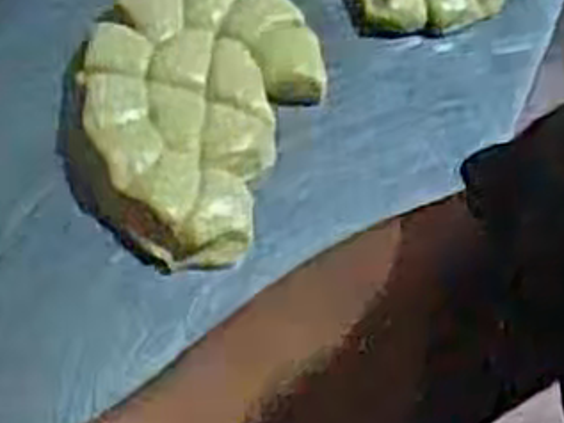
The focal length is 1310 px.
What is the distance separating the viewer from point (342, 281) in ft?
1.48

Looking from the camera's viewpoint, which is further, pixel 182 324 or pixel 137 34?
pixel 137 34

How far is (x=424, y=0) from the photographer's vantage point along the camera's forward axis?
730mm

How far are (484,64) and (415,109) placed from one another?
58 millimetres

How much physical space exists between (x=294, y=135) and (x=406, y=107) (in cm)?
7.1

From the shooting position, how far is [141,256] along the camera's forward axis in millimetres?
624

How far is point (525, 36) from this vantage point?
2.476 ft

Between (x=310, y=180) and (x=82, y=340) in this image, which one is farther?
(x=310, y=180)

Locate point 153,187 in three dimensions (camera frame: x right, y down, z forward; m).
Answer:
(-0.062, -0.012, 0.631)

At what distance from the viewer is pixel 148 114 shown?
660 mm

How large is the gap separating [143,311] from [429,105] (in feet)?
0.67

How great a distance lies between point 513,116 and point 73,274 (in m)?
0.26

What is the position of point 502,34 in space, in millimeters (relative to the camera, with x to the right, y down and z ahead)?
(123, -99, 751)

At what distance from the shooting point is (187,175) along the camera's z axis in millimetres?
639

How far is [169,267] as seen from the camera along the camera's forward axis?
0.62 meters

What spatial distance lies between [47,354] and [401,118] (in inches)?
9.08

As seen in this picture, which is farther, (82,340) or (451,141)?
(451,141)

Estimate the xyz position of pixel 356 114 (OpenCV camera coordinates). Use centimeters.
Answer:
(3.9, -5.1, 69.4)

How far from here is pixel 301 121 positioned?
0.68m

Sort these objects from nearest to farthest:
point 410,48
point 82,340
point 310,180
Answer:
point 82,340
point 310,180
point 410,48

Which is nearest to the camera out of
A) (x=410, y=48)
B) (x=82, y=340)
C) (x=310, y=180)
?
(x=82, y=340)

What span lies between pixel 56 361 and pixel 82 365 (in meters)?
0.01

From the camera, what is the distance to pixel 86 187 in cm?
63.1
